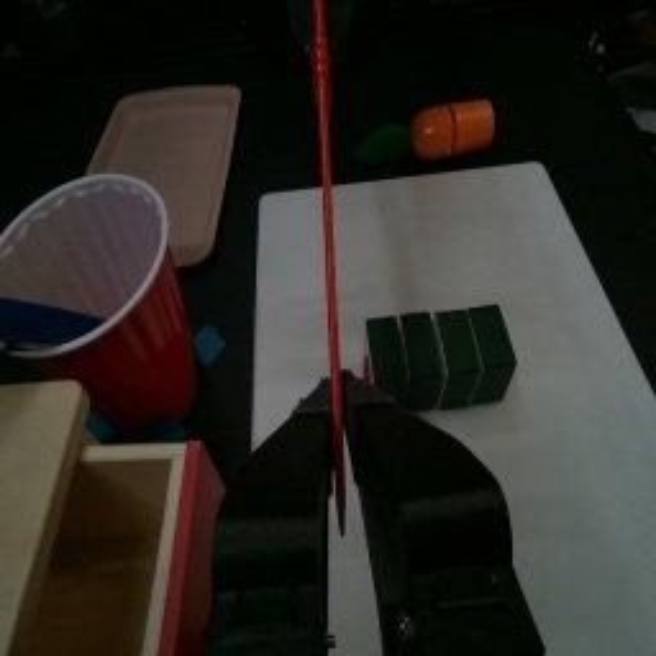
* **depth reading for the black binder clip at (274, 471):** no black binder clip visible
* **can see the orange toy:** yes
